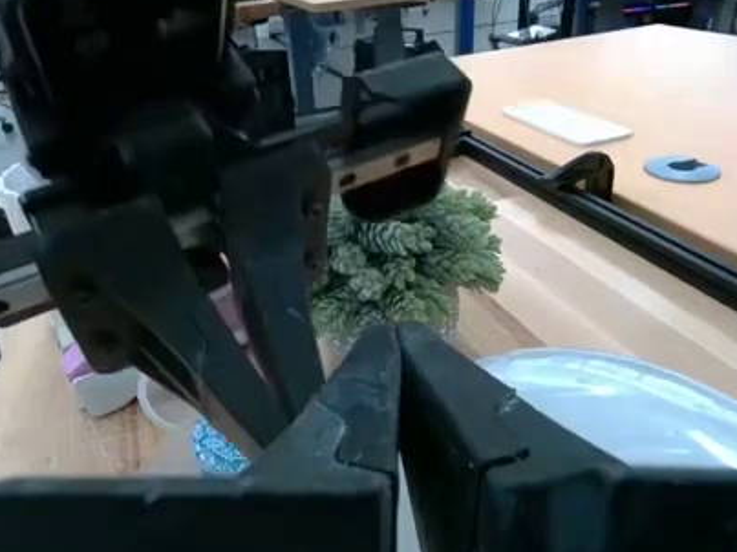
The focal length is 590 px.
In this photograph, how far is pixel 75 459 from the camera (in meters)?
0.340

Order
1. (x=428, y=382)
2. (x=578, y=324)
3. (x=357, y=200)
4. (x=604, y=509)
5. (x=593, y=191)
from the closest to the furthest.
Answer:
(x=604, y=509), (x=428, y=382), (x=357, y=200), (x=578, y=324), (x=593, y=191)

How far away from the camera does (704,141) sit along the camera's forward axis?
70.8 centimetres

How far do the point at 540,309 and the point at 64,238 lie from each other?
0.370 m

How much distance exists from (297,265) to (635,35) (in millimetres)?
1337

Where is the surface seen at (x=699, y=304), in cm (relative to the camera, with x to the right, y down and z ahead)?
(23.8, 2.0, 43.8)

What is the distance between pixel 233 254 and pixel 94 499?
0.112 m

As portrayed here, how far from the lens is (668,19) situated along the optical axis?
2662mm

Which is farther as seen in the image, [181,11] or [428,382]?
[181,11]

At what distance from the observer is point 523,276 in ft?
1.575

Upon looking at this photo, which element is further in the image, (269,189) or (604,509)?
(269,189)

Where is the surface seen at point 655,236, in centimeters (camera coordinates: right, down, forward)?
(23.1, -3.2, 48.8)

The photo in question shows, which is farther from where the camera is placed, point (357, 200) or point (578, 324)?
point (578, 324)

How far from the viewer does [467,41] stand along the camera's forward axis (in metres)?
3.145

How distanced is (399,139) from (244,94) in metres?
0.051

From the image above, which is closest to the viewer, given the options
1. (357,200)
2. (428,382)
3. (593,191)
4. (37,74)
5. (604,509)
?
(604,509)

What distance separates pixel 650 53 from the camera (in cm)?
109.5

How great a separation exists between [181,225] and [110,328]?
0.103ft

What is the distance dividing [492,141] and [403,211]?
58.4 centimetres

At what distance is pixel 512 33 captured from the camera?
137.71 inches

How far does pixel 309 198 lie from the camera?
0.503 ft

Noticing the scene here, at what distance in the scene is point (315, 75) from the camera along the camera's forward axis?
286.7cm

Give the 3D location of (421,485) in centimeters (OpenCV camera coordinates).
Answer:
(0.8, 3.0, 8.8)
